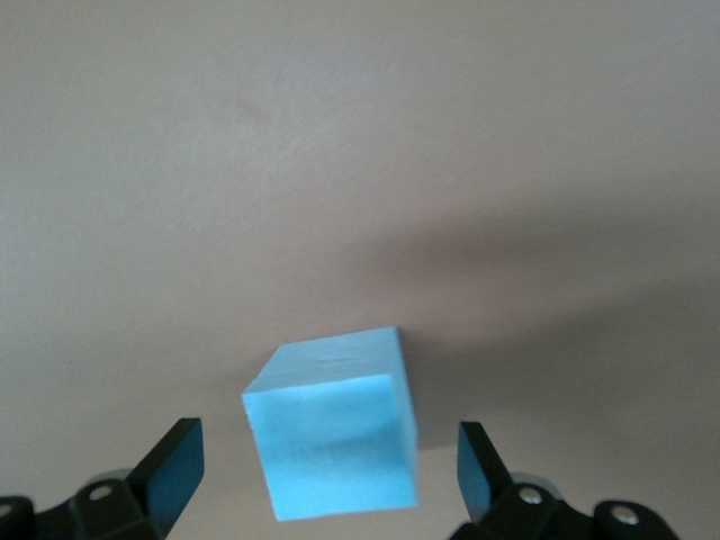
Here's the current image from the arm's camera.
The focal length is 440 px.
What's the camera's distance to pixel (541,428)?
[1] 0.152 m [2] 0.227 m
2
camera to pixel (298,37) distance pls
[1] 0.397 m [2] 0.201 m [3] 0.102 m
2
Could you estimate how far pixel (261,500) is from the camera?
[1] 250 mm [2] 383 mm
1
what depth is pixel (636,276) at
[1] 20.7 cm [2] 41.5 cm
1
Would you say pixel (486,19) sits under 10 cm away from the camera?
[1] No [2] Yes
1
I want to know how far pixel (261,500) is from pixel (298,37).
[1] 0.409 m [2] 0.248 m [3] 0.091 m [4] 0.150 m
2
